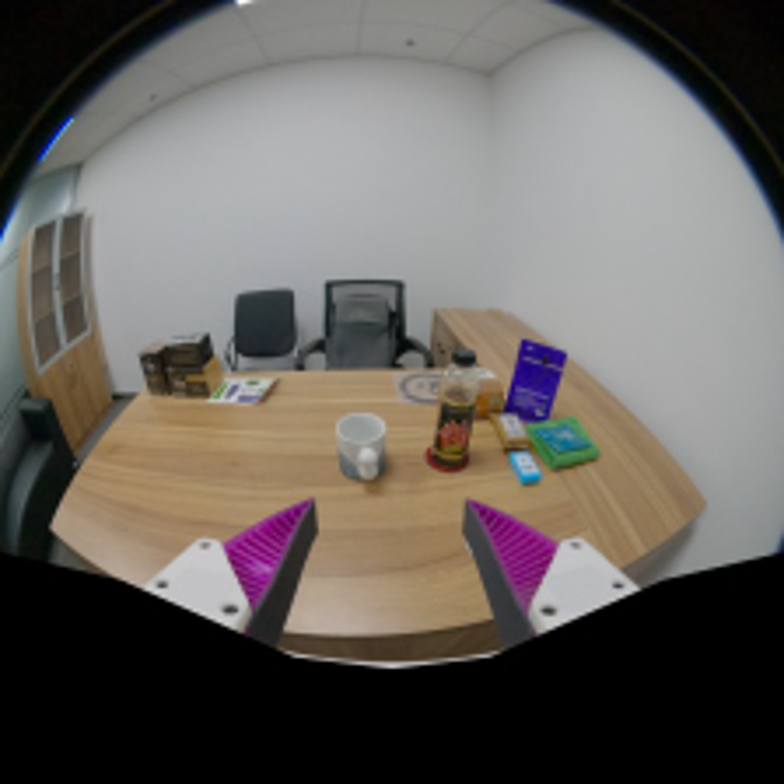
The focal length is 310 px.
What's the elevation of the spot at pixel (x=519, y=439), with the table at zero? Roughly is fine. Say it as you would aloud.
twenty-seven millimetres
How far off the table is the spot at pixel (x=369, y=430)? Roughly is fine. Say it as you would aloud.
sixty-two millimetres
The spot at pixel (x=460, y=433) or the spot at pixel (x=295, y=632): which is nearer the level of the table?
the spot at pixel (x=295, y=632)
